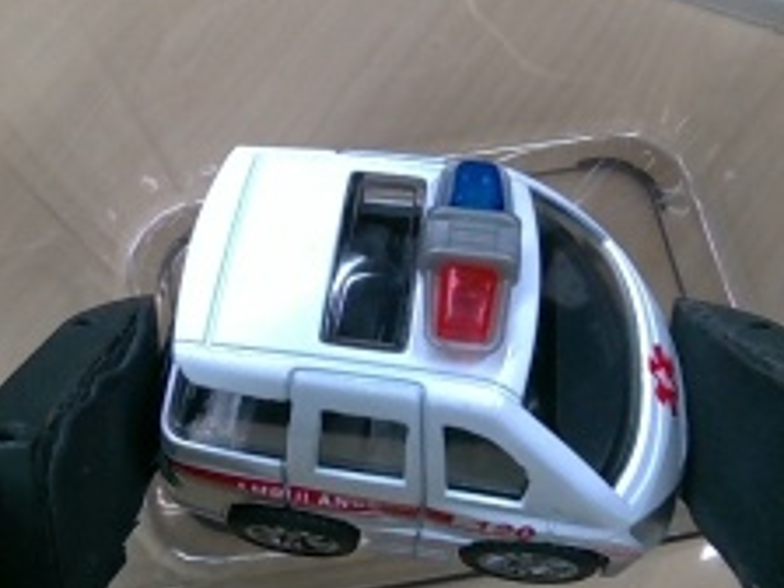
[request] In this picture, how far from the camera is the small white toy car?
[reply] Depth: 80 mm.
[request] Planning a pinch grasp on the small white toy car: how wide is it?
[reply] It measures about 59 mm.
